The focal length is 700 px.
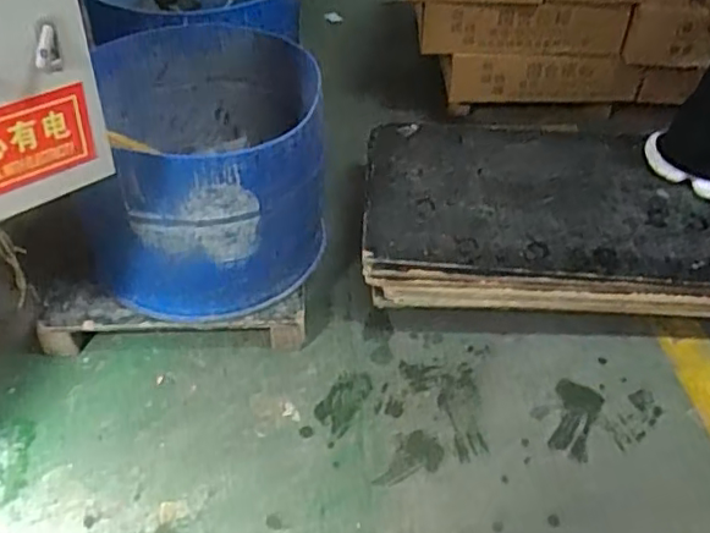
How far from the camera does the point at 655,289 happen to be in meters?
1.554

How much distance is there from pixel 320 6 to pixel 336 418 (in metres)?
1.848

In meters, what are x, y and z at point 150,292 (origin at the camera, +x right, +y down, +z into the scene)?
(-0.456, 0.058, 1.545)

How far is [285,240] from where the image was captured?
1.508 metres

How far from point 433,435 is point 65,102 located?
97.4cm

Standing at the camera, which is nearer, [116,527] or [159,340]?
[116,527]

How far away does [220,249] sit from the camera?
1405mm

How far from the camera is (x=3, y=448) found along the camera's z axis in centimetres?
141.5

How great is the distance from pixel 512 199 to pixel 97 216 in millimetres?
958

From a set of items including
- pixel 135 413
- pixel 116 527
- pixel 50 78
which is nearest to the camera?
pixel 50 78

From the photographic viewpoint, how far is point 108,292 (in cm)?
158.0

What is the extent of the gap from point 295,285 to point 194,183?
41.1 cm

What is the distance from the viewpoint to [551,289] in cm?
155.7

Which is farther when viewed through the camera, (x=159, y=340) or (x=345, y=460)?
(x=159, y=340)

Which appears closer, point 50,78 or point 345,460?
point 50,78

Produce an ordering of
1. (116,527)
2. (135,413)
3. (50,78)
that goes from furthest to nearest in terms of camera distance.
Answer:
(135,413) > (116,527) > (50,78)

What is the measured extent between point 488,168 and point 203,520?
1061 millimetres

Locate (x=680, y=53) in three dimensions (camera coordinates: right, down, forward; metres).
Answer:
(0.925, -0.610, 2.031)

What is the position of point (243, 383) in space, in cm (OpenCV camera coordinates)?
(-24.8, 25.9, 155.7)

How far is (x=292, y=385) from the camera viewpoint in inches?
60.72

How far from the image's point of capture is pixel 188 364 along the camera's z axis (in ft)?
5.164

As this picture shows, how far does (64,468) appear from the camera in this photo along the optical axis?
4.577 feet

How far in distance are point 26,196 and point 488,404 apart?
1.026 meters
